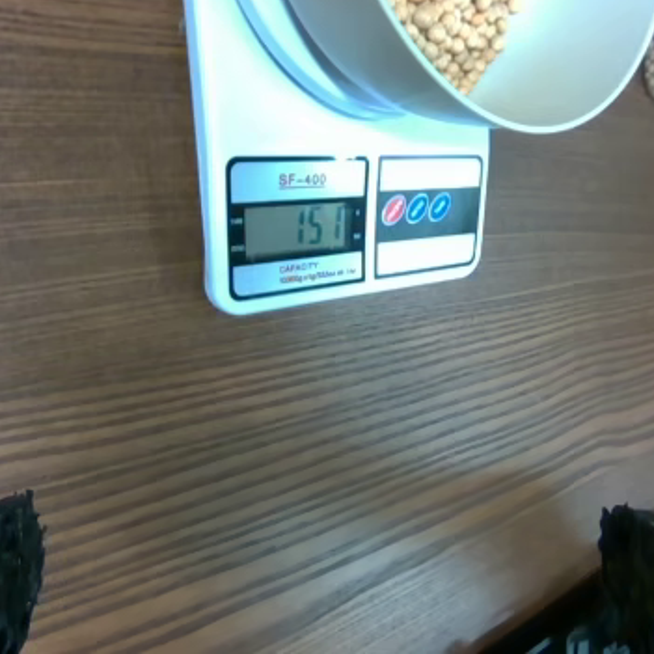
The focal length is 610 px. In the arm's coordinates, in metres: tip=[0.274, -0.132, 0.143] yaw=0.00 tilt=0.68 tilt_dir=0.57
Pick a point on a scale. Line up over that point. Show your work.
Scale: at (341, 179)
Where the gripper would land: (98, 370)
Error right in the picture ≈ 0.095 m
Error up in the picture ≈ 0.075 m
Picture right, in the arm's axes = (cos(yaw), sin(yaw)) = (cos(0.00), sin(0.00)) = (1.000, 0.000)
Picture up, in the arm's axes = (-sin(yaw), cos(yaw)) = (0.000, 1.000)
Move = error right × picture right + error up × picture up = 0.095 × (1.000, 0.000) + 0.075 × (0.000, 1.000) = (0.095, 0.075) m
Target = tip + move = (0.274, -0.132) + (0.095, 0.075) = (0.369, -0.057) m
Distance to move = √(0.095² + 0.075²) = 0.121 m
Lined up already (within 0.02 m)? 0.121 ≥ 0.02, so no
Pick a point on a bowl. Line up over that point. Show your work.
Bowl: at (582, 30)
Where the gripper would land: (98, 370)
Error right in the picture ≈ 0.173 m
Error up in the picture ≈ 0.135 m
Picture right, in the arm's axes = (cos(yaw), sin(yaw)) = (cos(0.00), sin(0.00)) = (1.000, 0.000)
Picture up, in the arm's axes = (-sin(yaw), cos(yaw)) = (0.000, 1.000)
Move = error right × picture right + error up × picture up = 0.173 × (1.000, 0.000) + 0.135 × (0.000, 1.000) = (0.173, 0.135) m
Target = tip + move = (0.274, -0.132) + (0.173, 0.135) = (0.447, 0.003) m
Distance to move = √(0.173² + 0.135²) = 0.219 m
Lined up already (within 0.02 m)? 0.219 ≥ 0.02, so no
